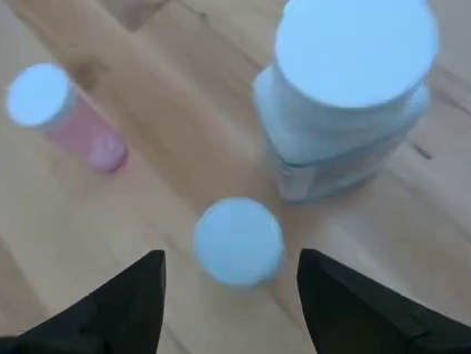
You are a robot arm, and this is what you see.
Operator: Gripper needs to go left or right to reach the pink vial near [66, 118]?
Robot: left
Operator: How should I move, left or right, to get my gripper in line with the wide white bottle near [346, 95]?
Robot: right
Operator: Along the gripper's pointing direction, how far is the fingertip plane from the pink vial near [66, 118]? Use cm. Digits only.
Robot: 4.6
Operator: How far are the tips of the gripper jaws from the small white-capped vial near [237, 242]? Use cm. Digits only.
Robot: 0.7
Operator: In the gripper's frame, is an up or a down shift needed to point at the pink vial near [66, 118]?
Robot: up
